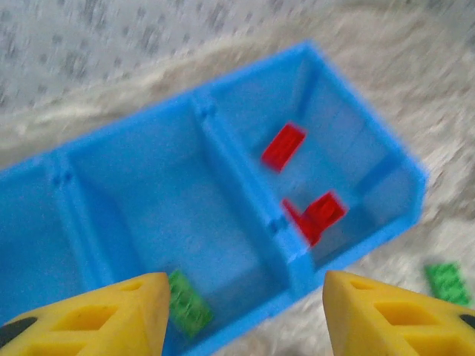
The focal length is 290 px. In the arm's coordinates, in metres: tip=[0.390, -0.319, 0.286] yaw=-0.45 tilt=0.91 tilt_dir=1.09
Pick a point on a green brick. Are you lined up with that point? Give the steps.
Green brick: at (190, 313)
Going straight down, the gripper lands at: (236, 312)
Error right in the image ≈ -0.049 m
Error up in the image ≈ -0.002 m
Image right, in the arm's axes = (cos(yaw), sin(yaw)) = (cos(-0.45), sin(-0.45)) = (0.900, -0.435)
Image up, in the arm's axes = (-sin(yaw), cos(yaw)) = (0.435, 0.900)
Move = error right · image right + error up · image up = -0.049 · (0.900, -0.435) + (-0.002) · (0.435, 0.900) = (-0.045, 0.020) m
New position = tip + move = (0.390, -0.319) + (-0.045, 0.020) = (0.345, -0.299) m
Length of the move = √((-0.045)² + 0.020²) = 0.049 m
Lined up (within 0.02 m)? 0.049 ≥ 0.02, so no
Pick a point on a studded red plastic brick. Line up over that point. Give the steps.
Studded red plastic brick: at (287, 141)
Going straight down, the gripper lands at: (236, 312)
Error right in the image ≈ 0.067 m
Error up in the image ≈ 0.209 m
Image right, in the arm's axes = (cos(yaw), sin(yaw)) = (cos(-0.45), sin(-0.45)) = (0.900, -0.435)
Image up, in the arm's axes = (-sin(yaw), cos(yaw)) = (0.435, 0.900)
Move = error right · image right + error up · image up = 0.067 · (0.900, -0.435) + 0.209 · (0.435, 0.900) = (0.151, 0.159) m
New position = tip + move = (0.390, -0.319) + (0.151, 0.159) = (0.541, -0.160) m
Length of the move = √(0.151² + 0.159²) = 0.219 m
Lined up before moving (within 0.02 m)? 0.219 ≥ 0.02, so no
